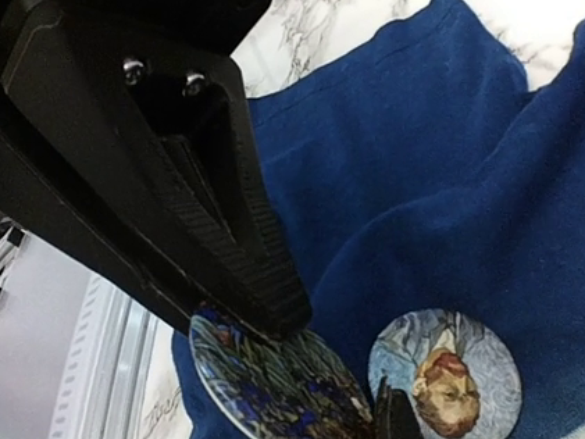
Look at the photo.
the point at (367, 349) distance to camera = 14.7 cm
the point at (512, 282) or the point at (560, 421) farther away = the point at (512, 282)
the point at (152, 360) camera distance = 25.1 cm
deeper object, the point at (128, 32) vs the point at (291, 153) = the point at (291, 153)
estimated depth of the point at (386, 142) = 20.7 cm
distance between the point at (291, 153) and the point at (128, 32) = 15.6 cm
